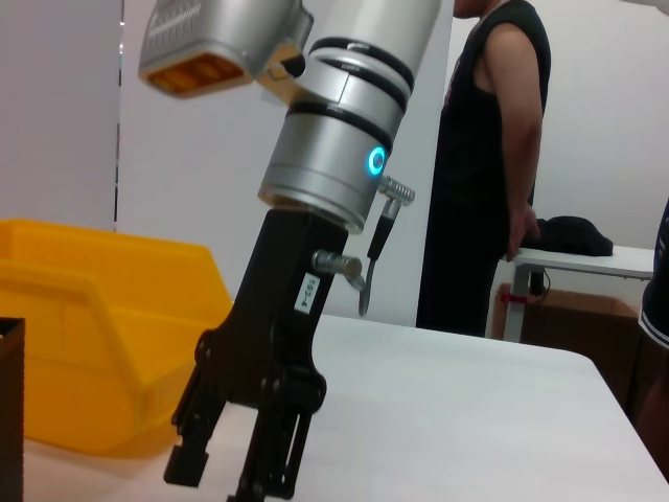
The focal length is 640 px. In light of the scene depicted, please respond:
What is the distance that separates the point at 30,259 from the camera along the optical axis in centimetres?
54.5

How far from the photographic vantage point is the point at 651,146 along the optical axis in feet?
8.648

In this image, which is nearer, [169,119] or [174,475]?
[174,475]

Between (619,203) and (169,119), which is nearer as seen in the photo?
(169,119)

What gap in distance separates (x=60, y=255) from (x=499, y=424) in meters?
0.389

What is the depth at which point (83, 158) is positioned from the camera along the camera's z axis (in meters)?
0.778

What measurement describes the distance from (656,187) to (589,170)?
10.98 inches

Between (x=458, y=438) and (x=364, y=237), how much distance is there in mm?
356

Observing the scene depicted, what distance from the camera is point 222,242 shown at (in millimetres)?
838

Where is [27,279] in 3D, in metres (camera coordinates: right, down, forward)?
(-0.182, 0.016, 0.390)

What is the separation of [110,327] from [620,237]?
2.703m

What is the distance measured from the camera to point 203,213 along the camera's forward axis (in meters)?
0.836

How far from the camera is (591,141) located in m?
2.667

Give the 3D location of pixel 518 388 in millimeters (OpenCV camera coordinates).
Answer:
(181, 128, 607)

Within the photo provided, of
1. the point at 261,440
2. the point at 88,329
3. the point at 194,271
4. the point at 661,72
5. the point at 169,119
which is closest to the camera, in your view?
the point at 261,440

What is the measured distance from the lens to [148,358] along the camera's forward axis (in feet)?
1.681

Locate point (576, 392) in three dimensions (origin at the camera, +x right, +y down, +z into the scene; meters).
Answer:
(0.237, 0.132, 0.612)

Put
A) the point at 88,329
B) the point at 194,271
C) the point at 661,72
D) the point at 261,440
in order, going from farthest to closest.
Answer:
1. the point at 661,72
2. the point at 194,271
3. the point at 88,329
4. the point at 261,440

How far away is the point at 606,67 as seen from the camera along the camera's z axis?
2.612 meters

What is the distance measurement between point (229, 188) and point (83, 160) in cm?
17.8

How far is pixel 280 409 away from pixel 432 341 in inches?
18.24

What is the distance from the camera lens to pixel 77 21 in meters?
0.735

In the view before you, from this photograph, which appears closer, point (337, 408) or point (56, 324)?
point (56, 324)
